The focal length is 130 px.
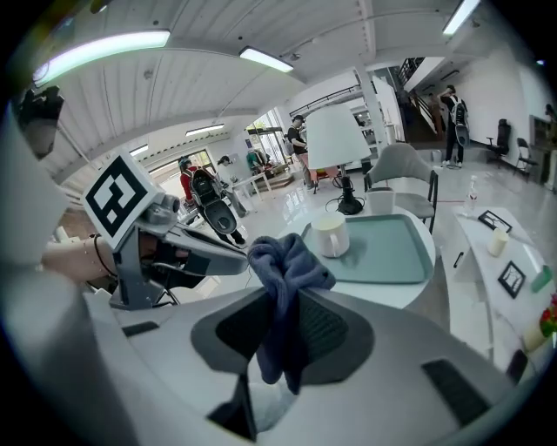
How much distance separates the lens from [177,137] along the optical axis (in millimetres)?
2689

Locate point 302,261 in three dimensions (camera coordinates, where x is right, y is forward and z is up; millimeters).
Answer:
(18, 110, -35)

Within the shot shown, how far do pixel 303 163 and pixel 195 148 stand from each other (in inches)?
143.51

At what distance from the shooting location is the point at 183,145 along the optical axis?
329.4 cm

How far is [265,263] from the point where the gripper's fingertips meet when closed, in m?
0.019

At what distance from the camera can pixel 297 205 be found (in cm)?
249.2

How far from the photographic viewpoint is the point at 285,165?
4.381 meters

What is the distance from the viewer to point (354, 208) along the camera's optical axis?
440 mm

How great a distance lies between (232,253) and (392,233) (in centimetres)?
39.7

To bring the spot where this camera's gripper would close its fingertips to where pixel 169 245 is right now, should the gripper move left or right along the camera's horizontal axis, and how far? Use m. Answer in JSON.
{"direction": "left", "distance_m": 0.098}

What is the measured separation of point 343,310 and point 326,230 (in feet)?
0.760

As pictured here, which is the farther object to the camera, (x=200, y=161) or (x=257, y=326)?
(x=200, y=161)

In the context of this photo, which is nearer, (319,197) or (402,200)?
(402,200)

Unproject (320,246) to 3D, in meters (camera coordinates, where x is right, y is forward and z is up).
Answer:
(0.100, 0.322, -0.064)

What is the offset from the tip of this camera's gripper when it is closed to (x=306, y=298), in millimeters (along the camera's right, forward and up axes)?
(26, -18, -4)

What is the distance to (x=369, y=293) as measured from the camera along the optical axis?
204 mm

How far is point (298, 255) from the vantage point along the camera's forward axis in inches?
4.52

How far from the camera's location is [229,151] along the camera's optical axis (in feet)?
13.937

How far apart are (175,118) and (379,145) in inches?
182.54

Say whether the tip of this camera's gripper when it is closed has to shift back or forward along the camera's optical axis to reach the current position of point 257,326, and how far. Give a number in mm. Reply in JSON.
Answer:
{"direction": "back", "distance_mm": 24}

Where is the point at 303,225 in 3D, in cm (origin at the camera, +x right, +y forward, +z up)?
(8.8, 51.3, -1.3)

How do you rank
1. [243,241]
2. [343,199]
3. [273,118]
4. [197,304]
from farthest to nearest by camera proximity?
1. [273,118]
2. [243,241]
3. [343,199]
4. [197,304]

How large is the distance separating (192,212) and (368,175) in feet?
6.445

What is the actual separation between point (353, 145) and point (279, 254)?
373mm

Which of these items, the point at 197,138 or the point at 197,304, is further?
the point at 197,138

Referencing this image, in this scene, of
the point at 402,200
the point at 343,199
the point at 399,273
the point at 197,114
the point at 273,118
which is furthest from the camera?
the point at 273,118

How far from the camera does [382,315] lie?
1.89 inches
